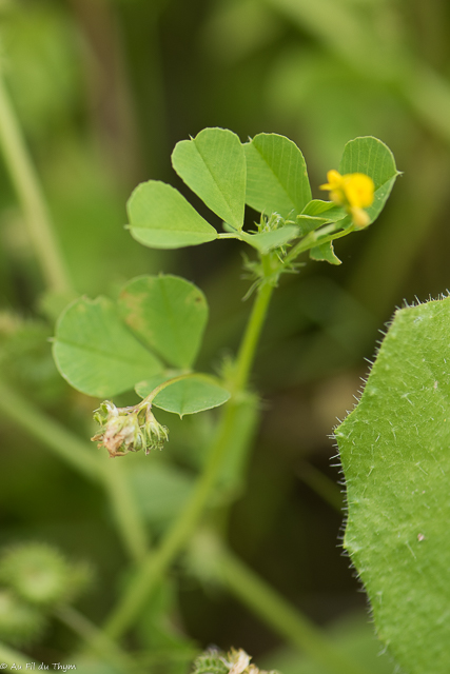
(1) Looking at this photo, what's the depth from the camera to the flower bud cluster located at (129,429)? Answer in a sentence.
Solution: The flower bud cluster located at (129,429) appears at a camera distance of 0.087 metres.
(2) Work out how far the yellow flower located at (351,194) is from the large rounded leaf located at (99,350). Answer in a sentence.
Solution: The actual distance between the yellow flower located at (351,194) and the large rounded leaf located at (99,350) is close to 0.034 metres.
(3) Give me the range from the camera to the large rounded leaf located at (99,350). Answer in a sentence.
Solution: The scene depth at the large rounded leaf located at (99,350) is 0.103 metres.
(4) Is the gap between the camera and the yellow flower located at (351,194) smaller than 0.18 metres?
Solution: Yes.
